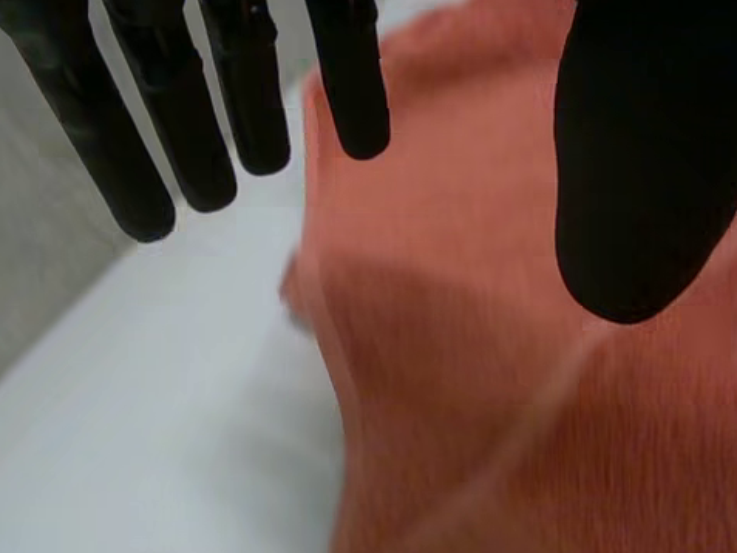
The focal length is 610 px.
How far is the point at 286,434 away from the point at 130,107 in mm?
465

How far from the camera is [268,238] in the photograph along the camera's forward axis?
403 millimetres

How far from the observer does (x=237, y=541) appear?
222mm

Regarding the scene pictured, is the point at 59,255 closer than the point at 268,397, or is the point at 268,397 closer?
the point at 268,397

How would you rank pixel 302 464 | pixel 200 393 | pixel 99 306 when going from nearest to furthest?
1. pixel 302 464
2. pixel 200 393
3. pixel 99 306

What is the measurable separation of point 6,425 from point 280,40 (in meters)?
0.503

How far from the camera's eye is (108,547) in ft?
0.851

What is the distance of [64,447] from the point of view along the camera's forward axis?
1.154ft

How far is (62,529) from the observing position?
289 mm

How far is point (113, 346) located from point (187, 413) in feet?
0.493

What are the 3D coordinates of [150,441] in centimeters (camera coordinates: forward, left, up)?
(30.2, 11.1, -8.4)

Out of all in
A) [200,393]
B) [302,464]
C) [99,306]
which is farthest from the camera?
[99,306]

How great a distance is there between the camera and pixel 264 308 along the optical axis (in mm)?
336

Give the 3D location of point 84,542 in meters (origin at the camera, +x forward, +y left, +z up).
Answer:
(0.271, 0.132, -0.124)

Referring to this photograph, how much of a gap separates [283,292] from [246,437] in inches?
3.88

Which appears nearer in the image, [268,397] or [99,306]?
[268,397]

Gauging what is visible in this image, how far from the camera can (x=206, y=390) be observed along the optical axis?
1.010ft

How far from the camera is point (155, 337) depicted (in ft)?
1.280

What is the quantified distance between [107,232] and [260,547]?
18.07 inches

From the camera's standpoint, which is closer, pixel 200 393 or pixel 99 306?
pixel 200 393

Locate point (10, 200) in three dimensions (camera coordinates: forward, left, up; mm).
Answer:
(531, 325, 69)

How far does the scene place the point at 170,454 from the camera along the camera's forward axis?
0.933 feet

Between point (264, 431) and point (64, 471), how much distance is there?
152 millimetres
